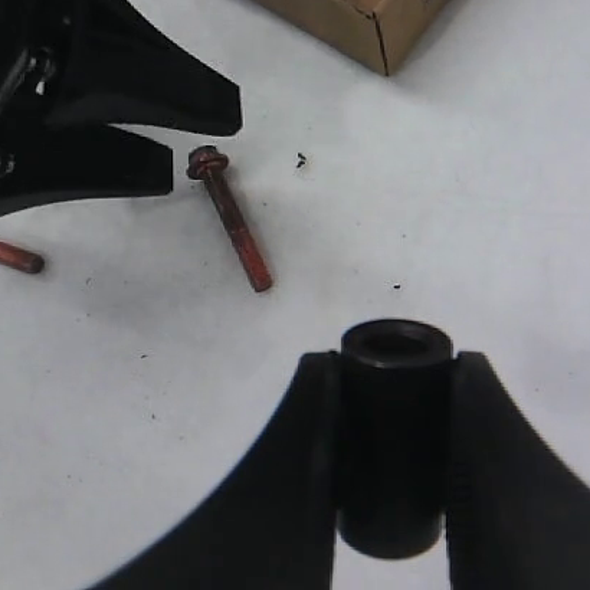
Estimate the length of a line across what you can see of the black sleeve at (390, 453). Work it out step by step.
Physical span ≈ 3.7 cm
Opposite edges: (383, 559), (399, 320)
Apparent span = √((399 - 383)² + (559 - 320)²) = 240 px
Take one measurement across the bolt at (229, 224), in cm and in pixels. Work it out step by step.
Physical span ≈ 7.3 cm
Opposite edges: (200, 146), (253, 289)
Apparent span = √((253 - 200)² + (289 - 146)²) = 153 px
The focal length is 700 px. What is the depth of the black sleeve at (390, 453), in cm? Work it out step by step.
Depth = focal length × physical span / apparent span = 700 × 3.7 / 240 = 10.8 cm
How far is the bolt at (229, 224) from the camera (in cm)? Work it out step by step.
Depth = focal length × physical span / apparent span = 700 × 7.3 / 153 = 33.4 cm
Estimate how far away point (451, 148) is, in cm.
34.2
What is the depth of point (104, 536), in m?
0.301
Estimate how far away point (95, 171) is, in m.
0.269
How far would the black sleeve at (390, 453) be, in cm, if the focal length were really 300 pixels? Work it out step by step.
Depth = focal length × physical span / apparent span = 300 × 3.7 / 240 = 4.6 cm
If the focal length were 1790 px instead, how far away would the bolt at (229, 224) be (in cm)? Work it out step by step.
Depth = focal length × physical span / apparent span = 1790 × 7.3 / 153 = 85.4 cm
